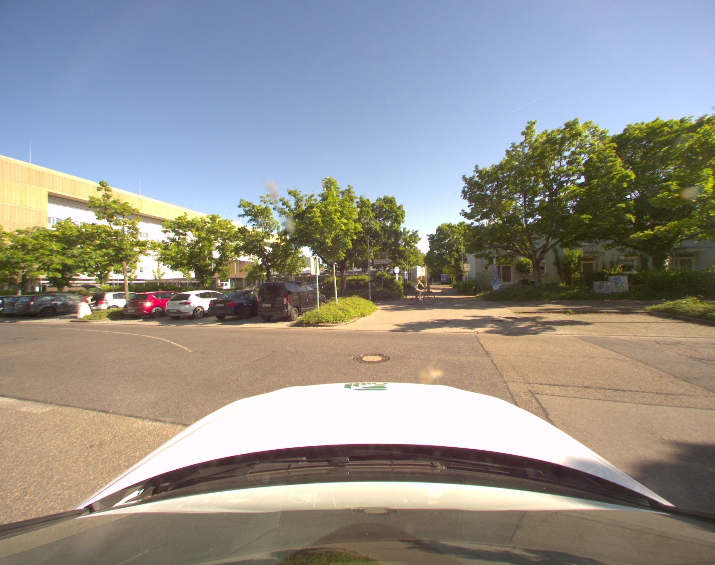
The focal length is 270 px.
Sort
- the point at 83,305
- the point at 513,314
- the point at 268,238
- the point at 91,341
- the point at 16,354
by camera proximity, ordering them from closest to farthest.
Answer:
the point at 16,354 → the point at 91,341 → the point at 513,314 → the point at 83,305 → the point at 268,238

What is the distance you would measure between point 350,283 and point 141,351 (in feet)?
57.1

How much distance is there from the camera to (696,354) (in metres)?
5.25

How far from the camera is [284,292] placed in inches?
462

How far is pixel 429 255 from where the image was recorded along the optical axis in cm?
5130

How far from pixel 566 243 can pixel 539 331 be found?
54.3 feet

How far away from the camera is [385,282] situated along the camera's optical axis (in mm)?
22405

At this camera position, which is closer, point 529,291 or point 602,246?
point 529,291

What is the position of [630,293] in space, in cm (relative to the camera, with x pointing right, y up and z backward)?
(1511, -73, -1508)

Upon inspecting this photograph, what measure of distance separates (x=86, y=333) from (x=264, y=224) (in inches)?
629

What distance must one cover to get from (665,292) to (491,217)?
32.3 feet

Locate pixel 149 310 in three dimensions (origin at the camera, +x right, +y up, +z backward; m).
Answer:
(-11.61, -1.57, -14.55)

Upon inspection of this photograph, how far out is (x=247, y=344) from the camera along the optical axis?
731cm

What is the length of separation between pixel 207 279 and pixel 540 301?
28236 mm

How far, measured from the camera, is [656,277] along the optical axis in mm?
15148

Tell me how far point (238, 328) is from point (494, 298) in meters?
14.8

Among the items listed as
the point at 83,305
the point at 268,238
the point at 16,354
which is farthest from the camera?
the point at 268,238

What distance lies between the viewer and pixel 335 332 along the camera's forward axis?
9.11 metres

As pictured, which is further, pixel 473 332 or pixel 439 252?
pixel 439 252

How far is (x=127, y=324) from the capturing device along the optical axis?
1308 centimetres

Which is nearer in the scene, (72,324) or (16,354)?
(16,354)

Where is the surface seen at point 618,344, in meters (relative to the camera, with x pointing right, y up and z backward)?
(5.94, -1.45, -6.21)

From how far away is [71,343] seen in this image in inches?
328
